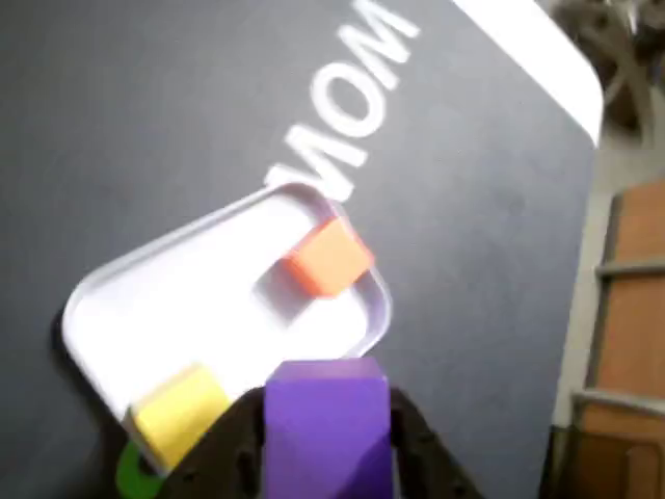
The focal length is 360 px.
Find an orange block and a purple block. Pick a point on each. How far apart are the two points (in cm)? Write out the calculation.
Orange block: pixel (330, 257), depth: about 14.0 cm
Purple block: pixel (328, 449), depth: about 8.7 cm
Difference in the image plane: about 4.6 cm
Depth difference = 14.0 - 8.7 = 5.3 cm
Distance = sqrt(difference in the image plane^2 + depth difference^2) = sqrt(4.6^2 + 5.3^2) = 7.0 cm
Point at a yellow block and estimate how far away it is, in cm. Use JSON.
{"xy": [179, 413], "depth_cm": 11.6}
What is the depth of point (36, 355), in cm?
11.3
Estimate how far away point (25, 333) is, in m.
0.112
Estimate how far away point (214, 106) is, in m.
0.142
